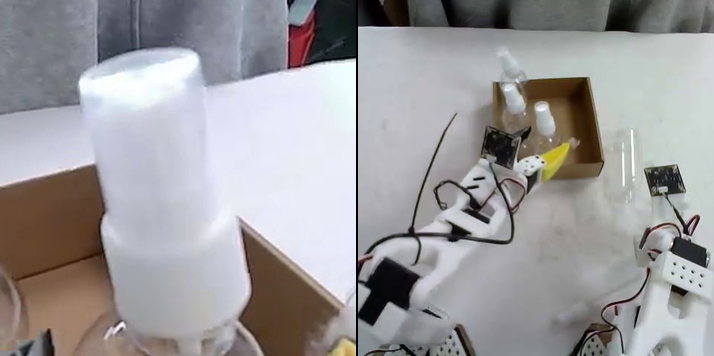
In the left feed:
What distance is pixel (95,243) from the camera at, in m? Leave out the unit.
0.294
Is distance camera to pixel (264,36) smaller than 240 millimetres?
No
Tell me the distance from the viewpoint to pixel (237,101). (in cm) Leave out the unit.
49.9
